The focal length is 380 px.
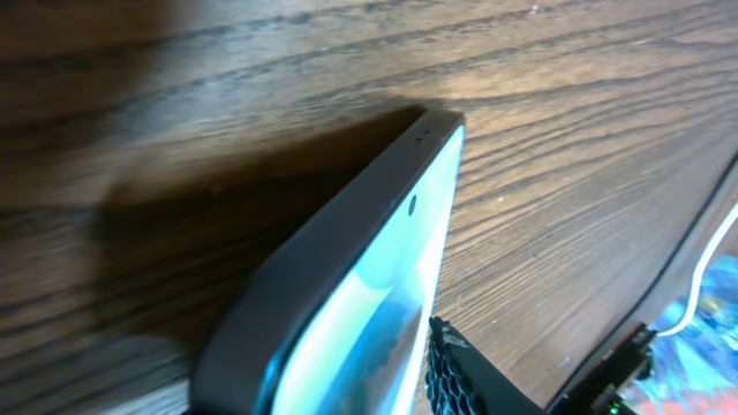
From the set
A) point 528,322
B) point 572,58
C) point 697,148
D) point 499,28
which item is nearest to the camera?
point 499,28

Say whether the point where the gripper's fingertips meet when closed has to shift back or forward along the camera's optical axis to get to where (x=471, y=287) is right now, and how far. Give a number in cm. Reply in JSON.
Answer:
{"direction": "forward", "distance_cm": 4.6}

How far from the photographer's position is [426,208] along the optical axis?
0.077m

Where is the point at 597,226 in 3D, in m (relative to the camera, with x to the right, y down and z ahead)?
(0.120, 0.010, 0.195)

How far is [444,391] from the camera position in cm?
8.4

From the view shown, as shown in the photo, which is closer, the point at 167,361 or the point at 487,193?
the point at 167,361

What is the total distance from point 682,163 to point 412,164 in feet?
0.825

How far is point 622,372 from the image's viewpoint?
1.387 feet

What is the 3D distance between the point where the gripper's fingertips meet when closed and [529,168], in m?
0.078

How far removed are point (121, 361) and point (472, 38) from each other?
3.82 inches

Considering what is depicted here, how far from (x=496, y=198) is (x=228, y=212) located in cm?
8.5

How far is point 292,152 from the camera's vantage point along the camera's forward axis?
0.230 ft

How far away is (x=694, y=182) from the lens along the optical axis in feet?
0.920

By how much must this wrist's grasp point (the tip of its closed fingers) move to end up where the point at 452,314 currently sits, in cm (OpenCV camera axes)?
(3.2, 0.7, 4.7)

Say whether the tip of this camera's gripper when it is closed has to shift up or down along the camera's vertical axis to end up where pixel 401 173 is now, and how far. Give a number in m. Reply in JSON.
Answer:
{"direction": "up", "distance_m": 0.040}

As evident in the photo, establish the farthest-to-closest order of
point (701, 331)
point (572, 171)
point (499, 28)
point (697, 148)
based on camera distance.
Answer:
point (701, 331)
point (697, 148)
point (572, 171)
point (499, 28)

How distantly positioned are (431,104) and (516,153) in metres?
0.044

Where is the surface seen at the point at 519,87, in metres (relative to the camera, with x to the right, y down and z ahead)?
(0.041, -0.033, 0.101)

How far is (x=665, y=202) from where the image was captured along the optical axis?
0.257 meters

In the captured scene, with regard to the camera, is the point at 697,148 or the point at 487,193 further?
the point at 697,148

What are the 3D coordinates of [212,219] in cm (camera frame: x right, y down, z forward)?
(-2.8, 0.2, 6.7)

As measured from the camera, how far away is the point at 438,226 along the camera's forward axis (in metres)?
0.089

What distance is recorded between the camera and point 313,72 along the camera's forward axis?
0.065 meters

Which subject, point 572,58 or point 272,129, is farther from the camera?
point 572,58

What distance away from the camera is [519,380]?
0.837 ft

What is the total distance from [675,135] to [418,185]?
8.11 inches

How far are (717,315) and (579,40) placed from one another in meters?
0.957
